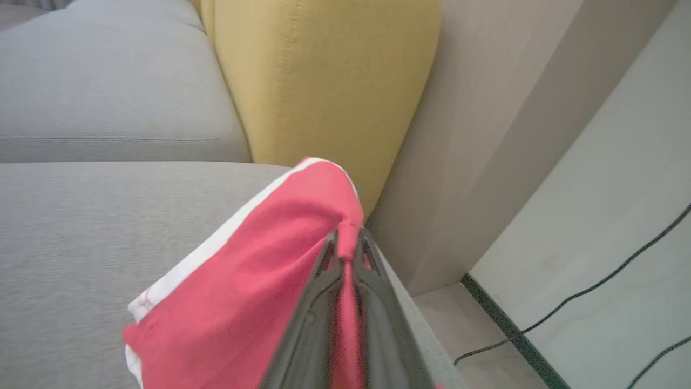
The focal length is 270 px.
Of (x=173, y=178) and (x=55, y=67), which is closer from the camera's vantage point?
(x=173, y=178)

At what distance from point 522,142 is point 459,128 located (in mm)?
101

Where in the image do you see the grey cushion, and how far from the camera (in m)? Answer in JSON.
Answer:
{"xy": [80, 243], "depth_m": 0.203}

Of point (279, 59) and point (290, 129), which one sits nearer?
point (279, 59)

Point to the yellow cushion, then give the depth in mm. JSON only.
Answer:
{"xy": [323, 81], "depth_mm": 427}

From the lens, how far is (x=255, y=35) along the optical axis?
47.8 cm

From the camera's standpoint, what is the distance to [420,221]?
58.1 centimetres

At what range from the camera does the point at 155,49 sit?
0.676 meters

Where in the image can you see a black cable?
(594, 287)

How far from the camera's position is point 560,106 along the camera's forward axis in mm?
400

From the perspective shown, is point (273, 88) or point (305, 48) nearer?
point (305, 48)

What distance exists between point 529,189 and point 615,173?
135mm

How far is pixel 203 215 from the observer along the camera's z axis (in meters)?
0.267

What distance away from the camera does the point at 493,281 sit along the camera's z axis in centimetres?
66.6

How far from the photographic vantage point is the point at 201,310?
0.122 metres

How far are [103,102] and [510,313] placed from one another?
0.925m

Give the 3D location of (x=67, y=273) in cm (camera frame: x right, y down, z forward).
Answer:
(-20.1, 4.1, 18.3)

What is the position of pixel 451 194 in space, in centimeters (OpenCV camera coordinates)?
(19.7, -4.0, 49.7)

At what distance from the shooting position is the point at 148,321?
0.154 meters

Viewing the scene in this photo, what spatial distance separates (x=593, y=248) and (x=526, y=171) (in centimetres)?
18.8

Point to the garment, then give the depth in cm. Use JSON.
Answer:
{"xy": [242, 281], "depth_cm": 11.1}
